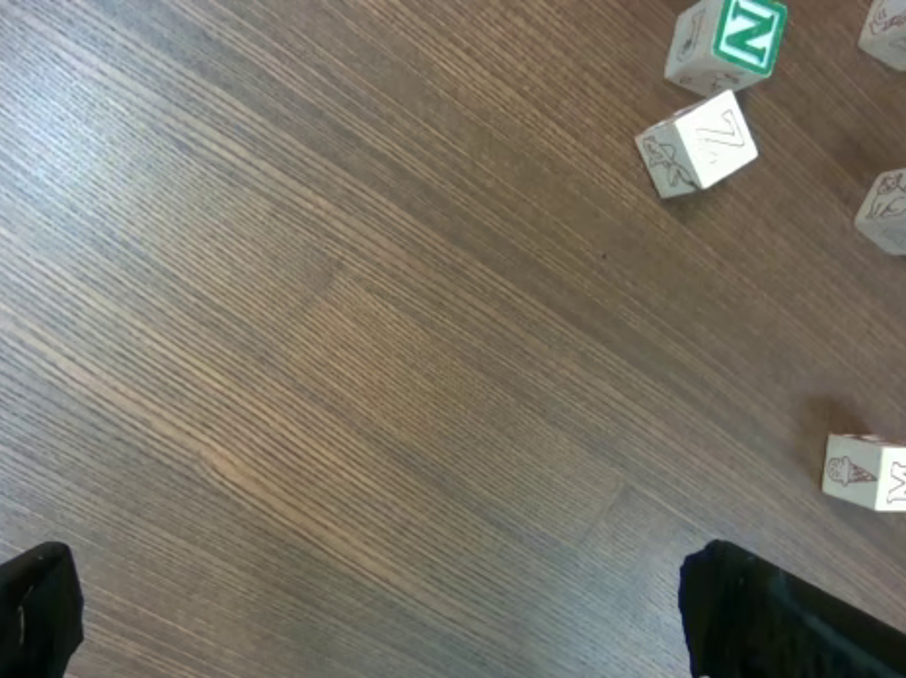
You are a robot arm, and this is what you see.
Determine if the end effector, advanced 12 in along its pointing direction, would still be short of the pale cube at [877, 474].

No

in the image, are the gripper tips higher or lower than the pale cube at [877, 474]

Lower

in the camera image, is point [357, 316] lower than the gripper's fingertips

No

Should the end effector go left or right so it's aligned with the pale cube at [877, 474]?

right

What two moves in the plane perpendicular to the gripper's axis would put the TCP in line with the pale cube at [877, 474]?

8.7 in to the right, then 4.1 in down

